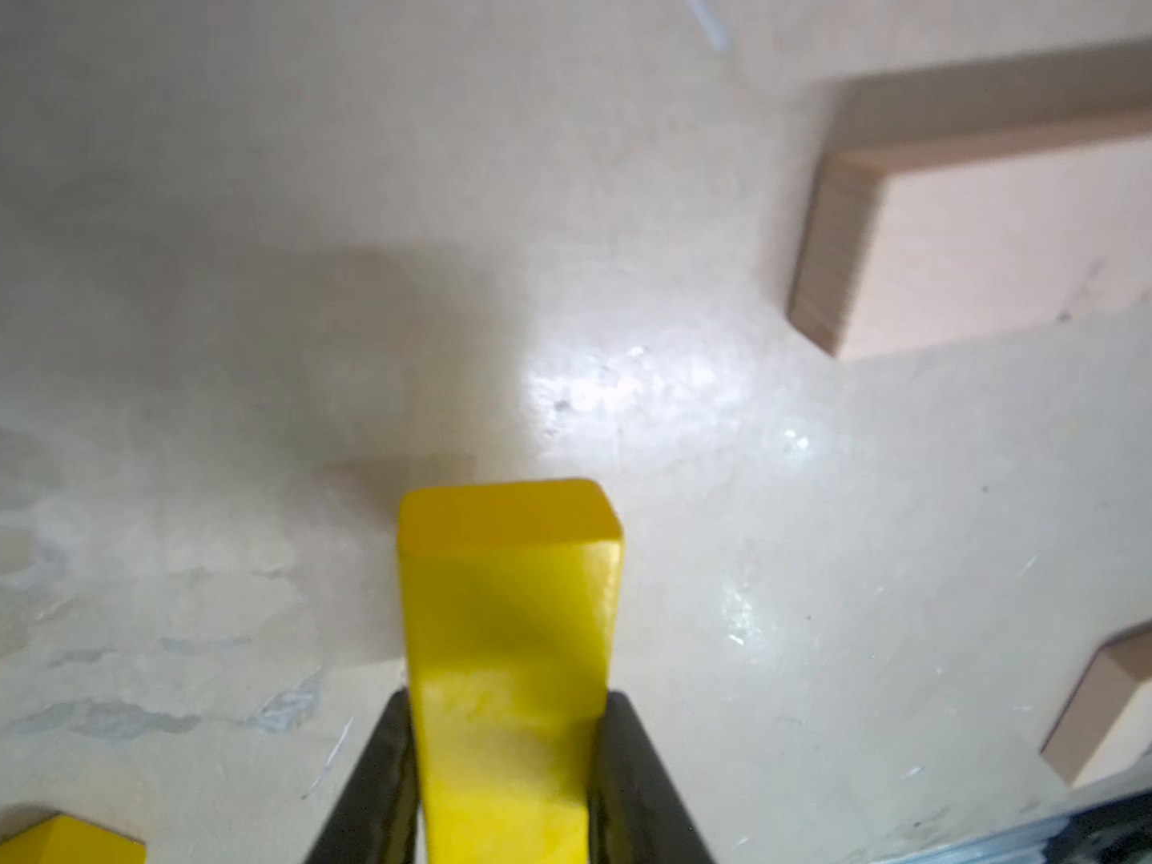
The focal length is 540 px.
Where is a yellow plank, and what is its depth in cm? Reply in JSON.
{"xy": [505, 553], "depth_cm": 6.7}
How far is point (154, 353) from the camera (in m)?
0.084
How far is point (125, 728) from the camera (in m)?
0.129
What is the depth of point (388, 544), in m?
0.113
